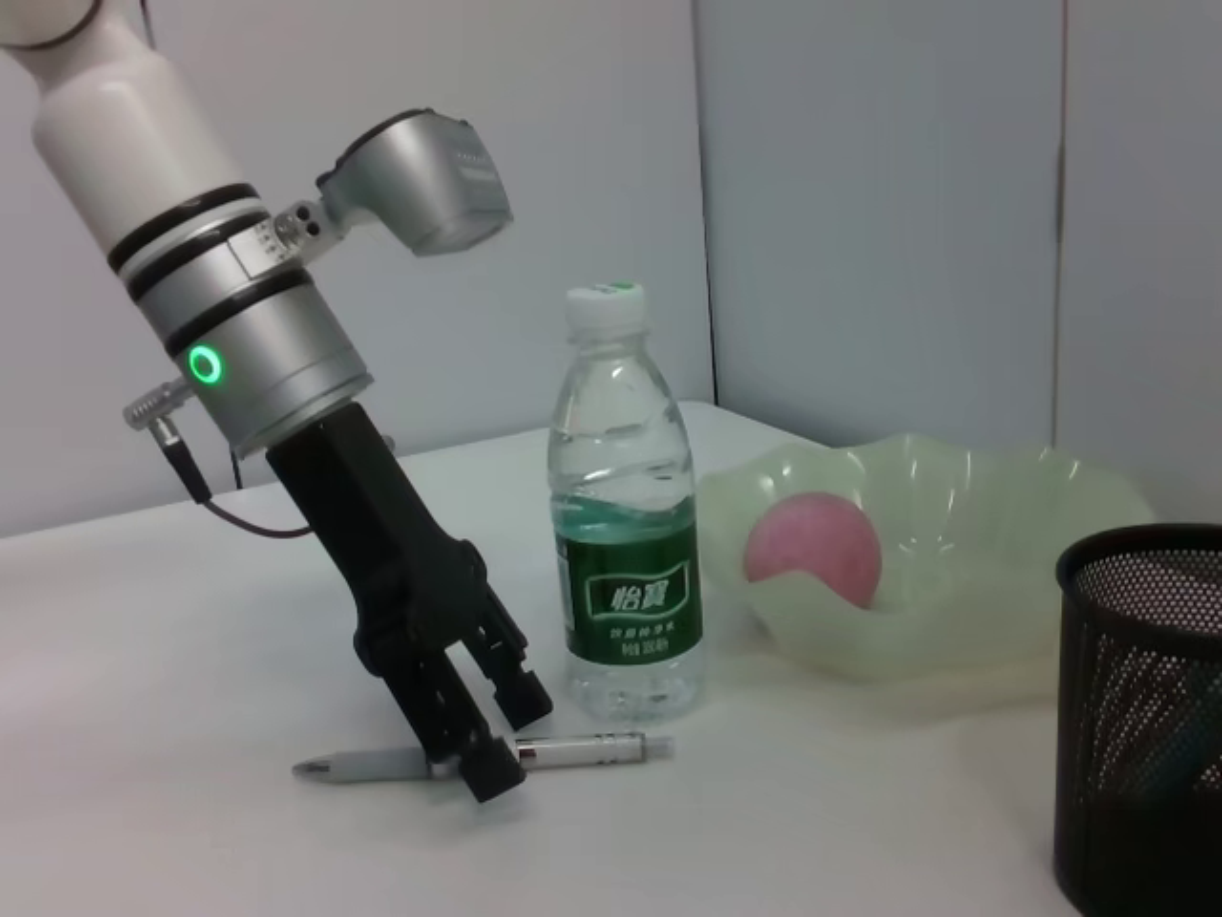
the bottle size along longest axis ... 7.1 inches
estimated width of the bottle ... 2.3 inches
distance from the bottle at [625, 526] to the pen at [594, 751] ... 3.5 inches
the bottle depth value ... 17.9 inches
